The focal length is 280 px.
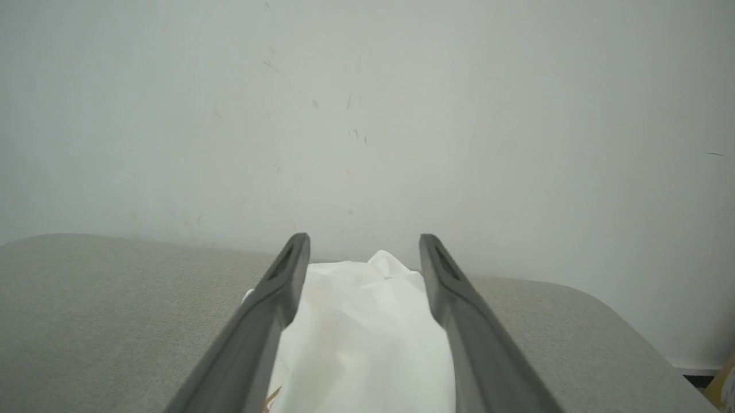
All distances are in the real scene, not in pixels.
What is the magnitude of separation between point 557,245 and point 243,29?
0.749m

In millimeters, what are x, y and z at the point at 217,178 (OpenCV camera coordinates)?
(-327, -61, 619)

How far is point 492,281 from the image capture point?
1.533 feet

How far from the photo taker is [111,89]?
57.5cm

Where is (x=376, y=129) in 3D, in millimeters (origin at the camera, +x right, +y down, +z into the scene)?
(21, -147, 543)

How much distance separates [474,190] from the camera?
1.847 feet

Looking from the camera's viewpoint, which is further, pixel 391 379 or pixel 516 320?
pixel 516 320

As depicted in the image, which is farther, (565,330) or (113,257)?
(113,257)

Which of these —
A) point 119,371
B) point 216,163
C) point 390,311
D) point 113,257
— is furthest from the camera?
point 216,163

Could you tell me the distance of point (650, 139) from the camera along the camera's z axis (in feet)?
1.615

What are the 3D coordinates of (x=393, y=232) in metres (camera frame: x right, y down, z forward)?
(0.059, 0.056, 0.616)

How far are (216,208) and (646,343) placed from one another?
0.799 m

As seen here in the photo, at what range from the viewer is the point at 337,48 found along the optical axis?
0.502m

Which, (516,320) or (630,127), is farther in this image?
(630,127)

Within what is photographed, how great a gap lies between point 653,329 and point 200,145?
1111mm

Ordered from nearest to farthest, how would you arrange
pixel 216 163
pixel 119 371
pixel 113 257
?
1. pixel 119 371
2. pixel 113 257
3. pixel 216 163

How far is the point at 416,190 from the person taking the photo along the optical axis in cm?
57.6

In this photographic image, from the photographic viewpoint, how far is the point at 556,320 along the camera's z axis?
0.376 metres

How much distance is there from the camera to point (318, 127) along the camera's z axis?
21.83 inches

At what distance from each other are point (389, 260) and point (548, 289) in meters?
0.274

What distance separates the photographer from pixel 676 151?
1.620ft

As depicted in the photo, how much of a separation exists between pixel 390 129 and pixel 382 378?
417mm

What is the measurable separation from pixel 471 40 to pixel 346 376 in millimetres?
527
